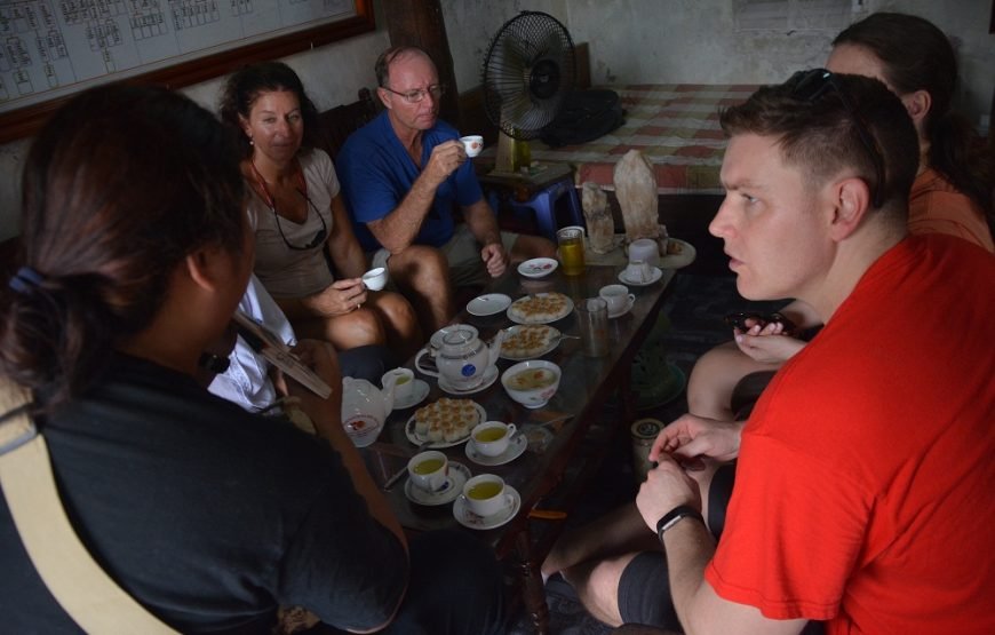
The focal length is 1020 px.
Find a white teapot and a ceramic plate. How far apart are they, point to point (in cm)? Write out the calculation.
White teapot: pixel (461, 356), depth ~ 213.7 cm
Ceramic plate: pixel (440, 443), depth ~ 198.8 cm
Gap in the image plane ~ 16.7 cm
Depth gap = 213.7 - 198.8 = 14.9 cm
Straight-line distance = sqrt(gap in the image plane**2 + depth gap**2) = sqrt(16.7**2 + 14.9**2) = 22.4 cm
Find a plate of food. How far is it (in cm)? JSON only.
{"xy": [444, 422], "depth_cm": 202.4}
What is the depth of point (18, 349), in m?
1.227
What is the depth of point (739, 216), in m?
1.520
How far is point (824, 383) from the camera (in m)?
1.323
